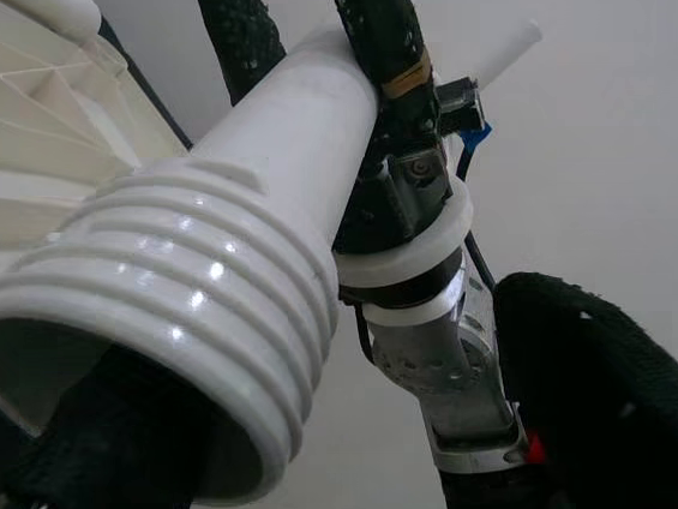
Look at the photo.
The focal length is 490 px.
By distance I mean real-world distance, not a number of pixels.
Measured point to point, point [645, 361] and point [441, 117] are 4 inches apart.
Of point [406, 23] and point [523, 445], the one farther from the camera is point [523, 445].
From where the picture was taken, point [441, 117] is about 6 inches away.
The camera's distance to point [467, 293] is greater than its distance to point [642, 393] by 6 inches.
